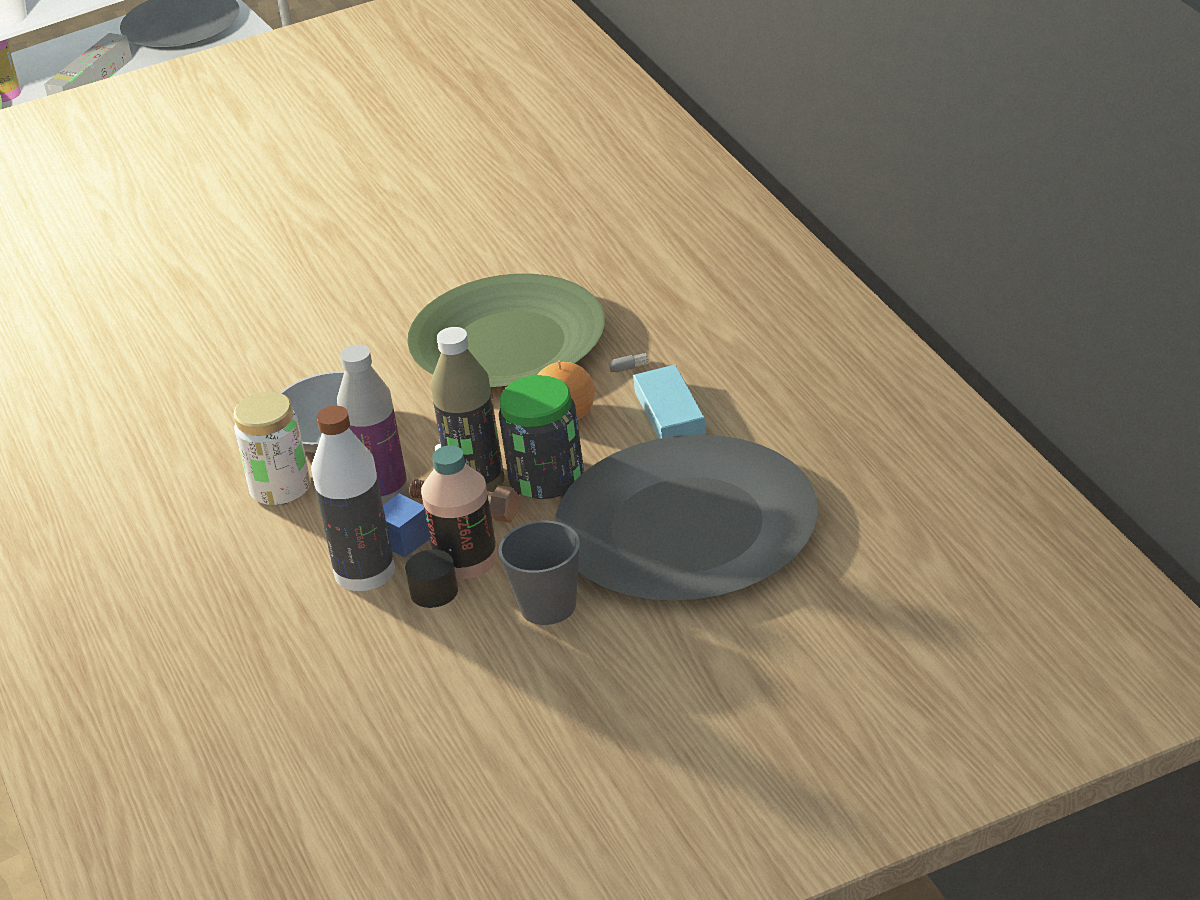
depth to the surface at (61, 643): 2.50 m.
the cube @ (405, 524) distance to camera: 2.53 m.
farthest of the surface at (30, 863) and the jar @ (271, 448): The surface at (30, 863).
the bottle @ (351, 505) camera depth: 2.45 m.
